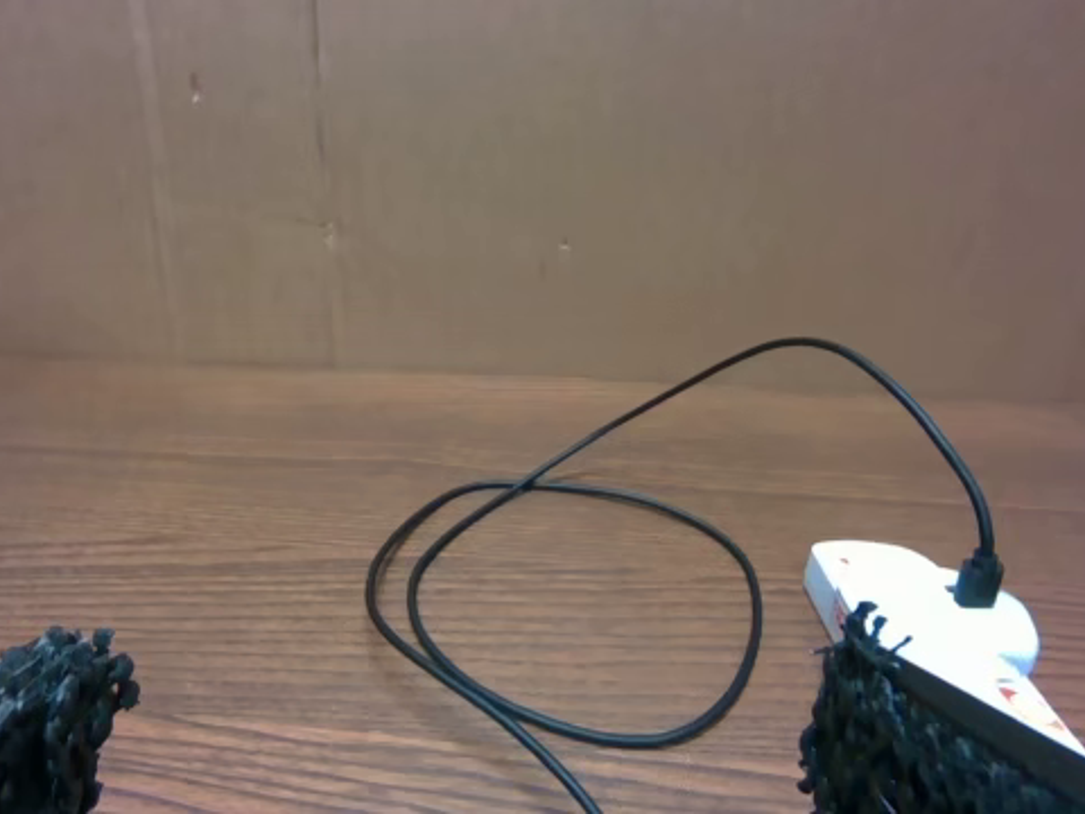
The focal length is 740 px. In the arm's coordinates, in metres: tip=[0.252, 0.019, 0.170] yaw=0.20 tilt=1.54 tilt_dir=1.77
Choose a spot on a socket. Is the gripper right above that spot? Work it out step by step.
Socket: pixel (930, 622)
Where the gripper would land: below the image
Gap right in the image ≈ 0.182 m
Gap up in the image ≈ 0.150 m
Image right, in the arm's axes = (cos(yaw), sin(yaw)) = (cos(0.20), sin(0.20)) = (0.980, 0.199)
Image up, in the arm's axes = (-sin(yaw), cos(yaw)) = (-0.199, 0.980)
Move = gap right * image right + gap up * image up = 0.182 * (0.980, 0.199) + 0.150 * (-0.199, 0.980) = (0.149, 0.183) m
Goal = tip + move = (0.252, 0.019) + (0.149, 0.183) = (0.401, 0.202) m
Length of the move = sqrt(0.149^2 + 0.183^2) = 0.236 m
Lined up (within 0.02 m)? 0.236 >= 0.02, so no
